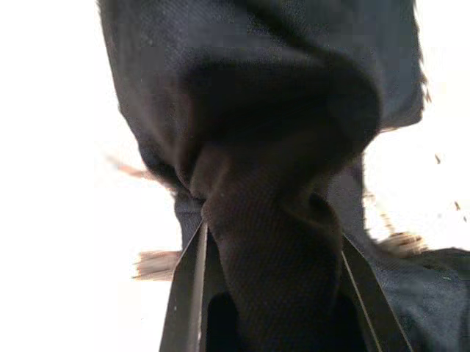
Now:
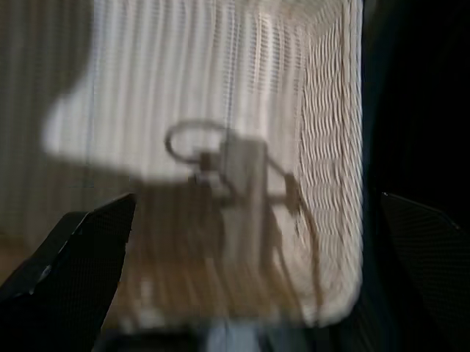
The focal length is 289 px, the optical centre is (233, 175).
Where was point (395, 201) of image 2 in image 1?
on the gripper
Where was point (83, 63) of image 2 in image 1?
out of view
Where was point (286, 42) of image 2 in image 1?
out of view
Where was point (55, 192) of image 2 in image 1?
out of view
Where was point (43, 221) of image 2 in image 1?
out of view
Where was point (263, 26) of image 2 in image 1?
out of view
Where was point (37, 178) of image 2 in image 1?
out of view
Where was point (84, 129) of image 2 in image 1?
out of view
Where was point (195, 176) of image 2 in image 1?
out of view
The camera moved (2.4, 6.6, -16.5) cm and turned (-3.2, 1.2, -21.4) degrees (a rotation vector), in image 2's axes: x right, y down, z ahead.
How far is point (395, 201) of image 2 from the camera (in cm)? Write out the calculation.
In image 1: it moves with the camera, so can't triangulate
Estimated depth ≈ 9.7 cm
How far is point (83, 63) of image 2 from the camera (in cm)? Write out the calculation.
In image 1: out of view, so can't triangulate
Estimated depth ≈ 24.6 cm
